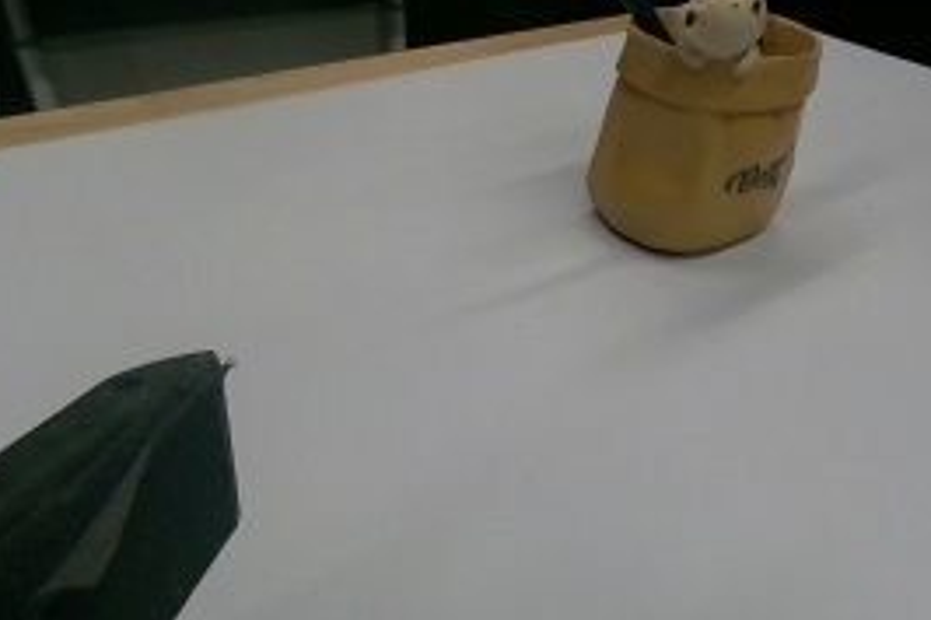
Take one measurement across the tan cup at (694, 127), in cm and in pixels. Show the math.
Physical span ≈ 7.3 cm
Edges: (610, 105), (793, 154)
Span in the image = √((793 - 610)² + (154 - 105)²) = 189 px
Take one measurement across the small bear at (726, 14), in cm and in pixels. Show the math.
Physical span ≈ 2.6 cm
Edges: (685, 6), (764, 22)
Span in the image = √((764 - 685)² + (22 - 6)²) = 81 px
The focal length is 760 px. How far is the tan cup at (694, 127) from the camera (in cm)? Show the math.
Depth = focal length × physical span / span in the image = 760 × 7.3 / 189 = 29.4 cm
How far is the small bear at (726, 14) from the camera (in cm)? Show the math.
Depth = focal length × physical span / span in the image = 760 × 2.6 / 81 = 24.4 cm
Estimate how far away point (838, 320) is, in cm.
27.7
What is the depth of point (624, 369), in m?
0.246
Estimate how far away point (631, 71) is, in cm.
28.0
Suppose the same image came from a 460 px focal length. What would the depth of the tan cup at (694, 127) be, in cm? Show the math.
Depth = focal length × physical span / span in the image = 460 × 7.3 / 189 = 17.8 cm
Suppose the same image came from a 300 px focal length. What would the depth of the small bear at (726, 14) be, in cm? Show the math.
Depth = focal length × physical span / span in the image = 300 × 2.6 / 81 = 9.6 cm
